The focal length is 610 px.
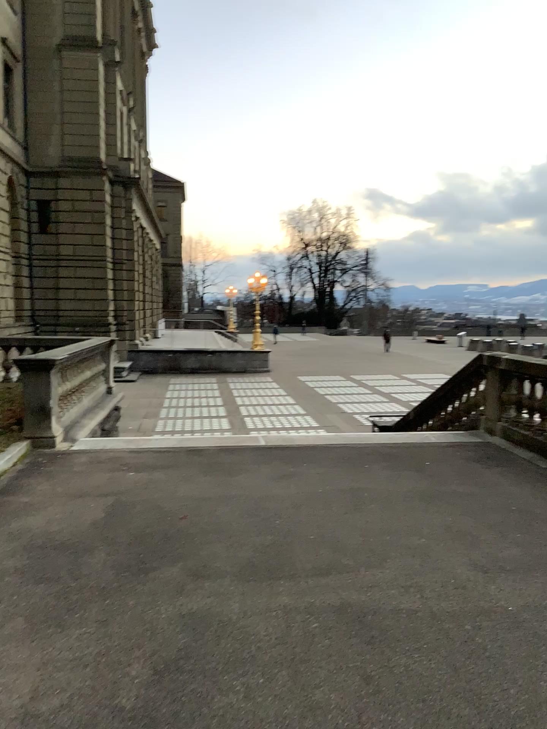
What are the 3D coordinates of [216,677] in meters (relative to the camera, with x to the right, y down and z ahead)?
(-0.25, 1.42, 2.68)

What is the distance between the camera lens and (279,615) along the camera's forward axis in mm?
3242

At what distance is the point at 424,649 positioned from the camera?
293 cm

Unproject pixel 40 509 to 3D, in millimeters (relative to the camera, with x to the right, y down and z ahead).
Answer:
(-1844, 1216, 4797)

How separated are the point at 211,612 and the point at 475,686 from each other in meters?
1.37

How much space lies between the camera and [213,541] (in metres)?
4.26

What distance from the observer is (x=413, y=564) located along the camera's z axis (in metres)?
3.92

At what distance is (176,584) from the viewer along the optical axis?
359cm

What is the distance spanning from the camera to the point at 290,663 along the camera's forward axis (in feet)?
9.20

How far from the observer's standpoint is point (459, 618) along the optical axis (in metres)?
3.24

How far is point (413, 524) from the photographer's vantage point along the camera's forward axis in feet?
15.2

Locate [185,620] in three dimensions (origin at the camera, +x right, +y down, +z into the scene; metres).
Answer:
(-0.46, 1.38, 3.16)

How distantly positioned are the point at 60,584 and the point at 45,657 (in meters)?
0.79

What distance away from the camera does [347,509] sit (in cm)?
495
